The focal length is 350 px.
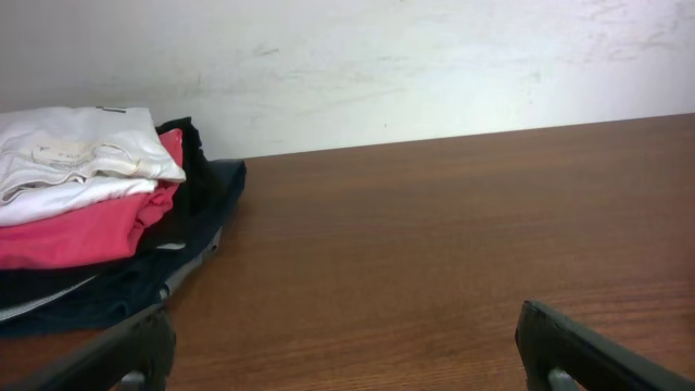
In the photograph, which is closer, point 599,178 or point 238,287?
point 238,287

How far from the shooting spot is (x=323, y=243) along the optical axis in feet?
1.298

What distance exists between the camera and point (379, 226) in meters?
0.418

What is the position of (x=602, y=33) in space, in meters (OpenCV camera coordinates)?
(0.422, -0.273, 0.583)

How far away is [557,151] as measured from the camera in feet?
1.837

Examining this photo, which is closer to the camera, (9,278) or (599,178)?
(9,278)

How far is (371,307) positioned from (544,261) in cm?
18.2

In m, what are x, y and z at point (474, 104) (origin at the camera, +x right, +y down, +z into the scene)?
(0.219, -0.161, 0.618)

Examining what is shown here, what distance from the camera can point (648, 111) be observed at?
0.662 metres

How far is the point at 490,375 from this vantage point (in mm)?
252

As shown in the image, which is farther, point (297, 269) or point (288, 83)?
point (288, 83)

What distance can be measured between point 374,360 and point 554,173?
1.289 feet

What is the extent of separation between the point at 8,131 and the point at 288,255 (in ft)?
1.045

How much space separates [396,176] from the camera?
0.521 m

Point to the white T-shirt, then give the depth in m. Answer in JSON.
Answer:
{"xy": [71, 161], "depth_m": 0.360}

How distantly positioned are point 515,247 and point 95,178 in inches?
16.77

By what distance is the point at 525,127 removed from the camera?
65.1 cm

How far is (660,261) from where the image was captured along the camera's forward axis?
338 mm
